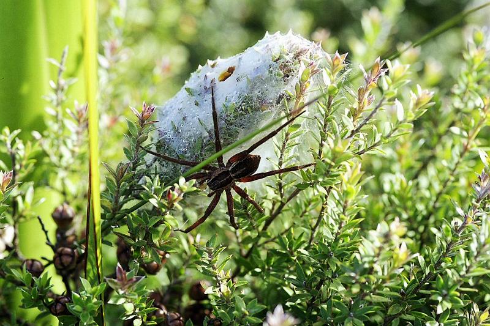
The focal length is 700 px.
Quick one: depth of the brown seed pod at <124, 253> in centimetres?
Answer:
Around 21.9 cm.
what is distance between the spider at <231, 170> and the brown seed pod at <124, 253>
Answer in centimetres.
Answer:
Around 4.3 cm.
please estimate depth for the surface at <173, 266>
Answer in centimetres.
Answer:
Around 23.3 cm.
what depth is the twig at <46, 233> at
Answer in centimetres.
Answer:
Around 22.4 cm.
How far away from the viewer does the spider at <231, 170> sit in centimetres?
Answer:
Around 21.5 cm.
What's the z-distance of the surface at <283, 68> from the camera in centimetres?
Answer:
Around 21.0 cm.
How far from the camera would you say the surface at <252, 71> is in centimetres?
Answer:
Around 20.9 cm.
